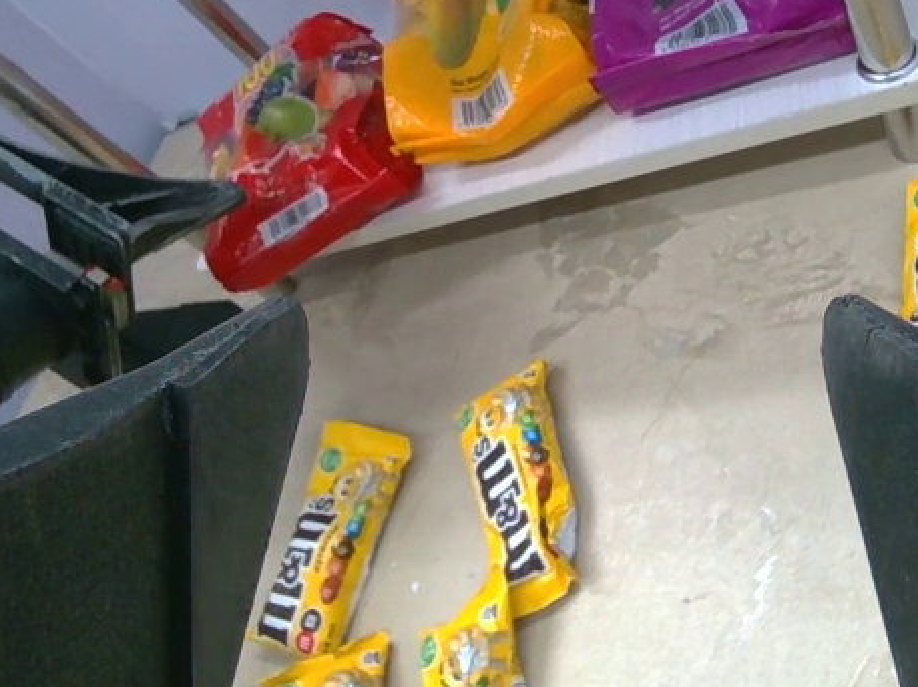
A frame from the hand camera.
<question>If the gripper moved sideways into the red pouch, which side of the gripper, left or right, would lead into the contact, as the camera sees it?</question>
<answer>Left.</answer>
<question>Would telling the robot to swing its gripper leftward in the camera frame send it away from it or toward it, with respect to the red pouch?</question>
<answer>Toward it.</answer>
